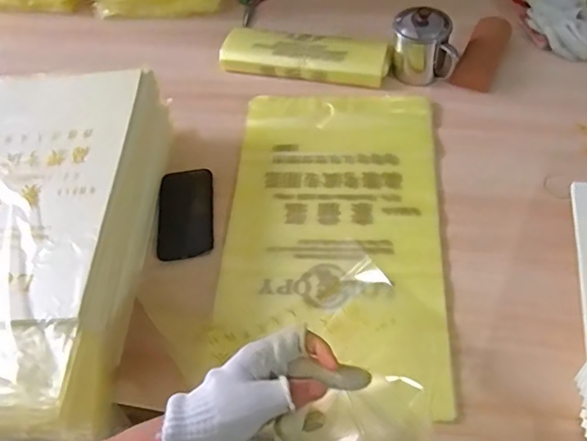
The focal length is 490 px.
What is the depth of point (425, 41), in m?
0.796
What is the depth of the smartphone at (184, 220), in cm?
72.0
